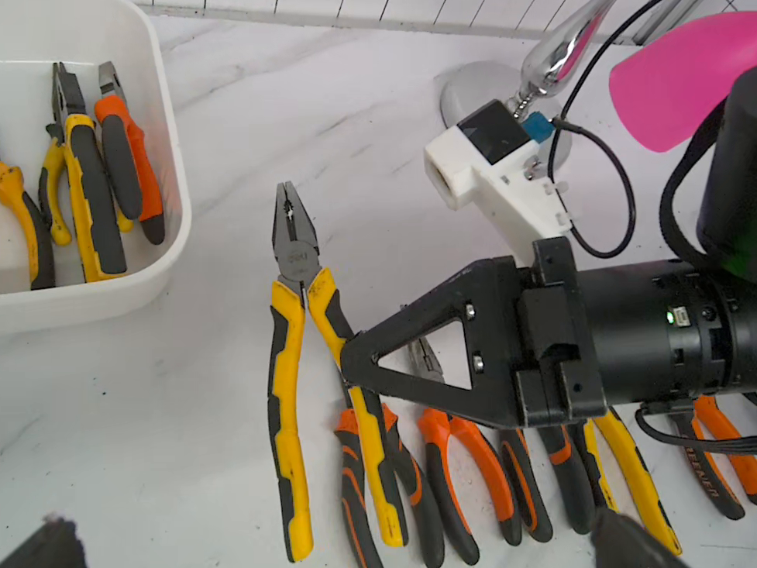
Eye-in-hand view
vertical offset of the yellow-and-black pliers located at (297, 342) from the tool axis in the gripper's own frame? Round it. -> 2 inches down
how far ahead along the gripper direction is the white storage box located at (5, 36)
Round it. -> 15 inches
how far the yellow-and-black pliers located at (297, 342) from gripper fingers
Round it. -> 6 inches
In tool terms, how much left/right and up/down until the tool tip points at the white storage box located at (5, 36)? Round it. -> 10 inches left and 2 inches up
